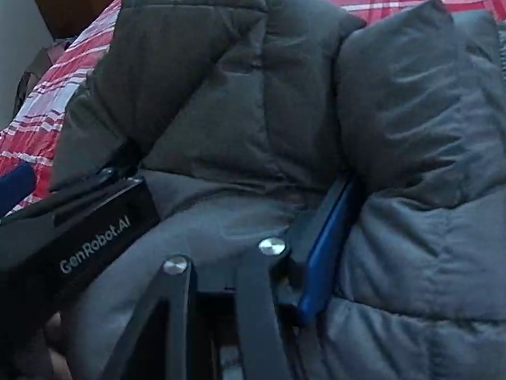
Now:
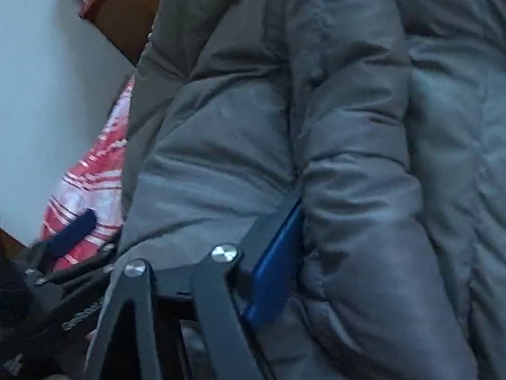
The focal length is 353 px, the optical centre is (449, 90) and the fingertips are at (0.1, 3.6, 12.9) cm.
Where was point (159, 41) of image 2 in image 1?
[104, 89]
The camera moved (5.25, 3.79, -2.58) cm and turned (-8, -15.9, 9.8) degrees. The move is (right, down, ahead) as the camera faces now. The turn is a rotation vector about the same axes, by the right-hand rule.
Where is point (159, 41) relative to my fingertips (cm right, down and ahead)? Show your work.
In image 1: (104, 89)
Lens distortion: too large to triangulate
Depth by eye ≈ 16.6 cm
Right of the camera ≈ -18.4 cm
Down from the camera ≈ -3.1 cm
From the fingertips = (right, down, depth) - fingertips = (-18.4, -3.1, 16.6) - (0.1, 3.6, 12.9) = (-18.5, -6.7, 3.7) cm
Between the fingers? no
